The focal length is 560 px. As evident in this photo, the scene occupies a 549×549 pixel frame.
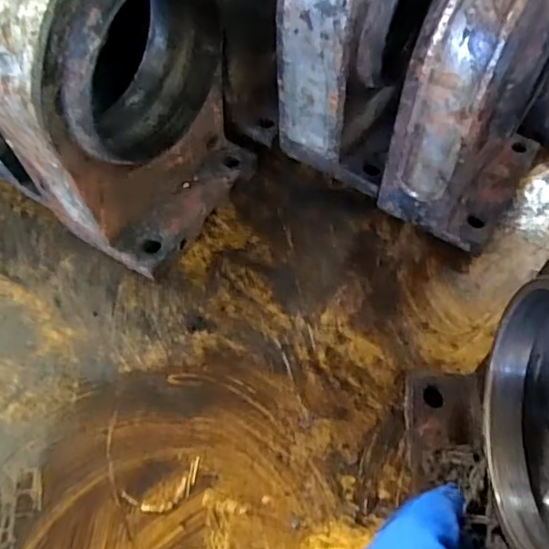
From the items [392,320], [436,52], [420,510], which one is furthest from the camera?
[392,320]

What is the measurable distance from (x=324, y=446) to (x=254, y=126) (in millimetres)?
407

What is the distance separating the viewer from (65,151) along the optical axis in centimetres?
47.8

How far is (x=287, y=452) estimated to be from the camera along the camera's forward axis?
0.531 m

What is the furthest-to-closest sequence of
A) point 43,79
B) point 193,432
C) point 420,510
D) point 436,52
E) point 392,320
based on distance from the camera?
1. point 392,320
2. point 193,432
3. point 436,52
4. point 43,79
5. point 420,510

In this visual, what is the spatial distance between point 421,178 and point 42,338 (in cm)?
43.4

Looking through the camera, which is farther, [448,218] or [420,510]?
[448,218]

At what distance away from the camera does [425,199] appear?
24.79 inches

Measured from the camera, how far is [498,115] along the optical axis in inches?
20.11

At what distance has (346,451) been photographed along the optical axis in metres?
0.532

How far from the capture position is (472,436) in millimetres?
510

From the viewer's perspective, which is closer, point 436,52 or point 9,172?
point 436,52

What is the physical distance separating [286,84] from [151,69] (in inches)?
5.79

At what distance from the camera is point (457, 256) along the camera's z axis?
0.656 meters

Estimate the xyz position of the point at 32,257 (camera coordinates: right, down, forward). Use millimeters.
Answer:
(-271, -20, 641)

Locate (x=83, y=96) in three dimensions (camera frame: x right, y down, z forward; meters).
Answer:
(-0.149, -0.139, 0.444)

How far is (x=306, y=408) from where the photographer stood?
21.80 inches

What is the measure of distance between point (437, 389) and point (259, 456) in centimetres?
18.0

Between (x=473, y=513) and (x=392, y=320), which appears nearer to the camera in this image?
(x=473, y=513)

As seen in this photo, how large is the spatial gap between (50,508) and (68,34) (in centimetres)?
39.4

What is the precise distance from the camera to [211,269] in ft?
2.102

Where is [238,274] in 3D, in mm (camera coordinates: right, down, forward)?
(-40, 0, 633)

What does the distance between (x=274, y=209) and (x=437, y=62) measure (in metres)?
0.268
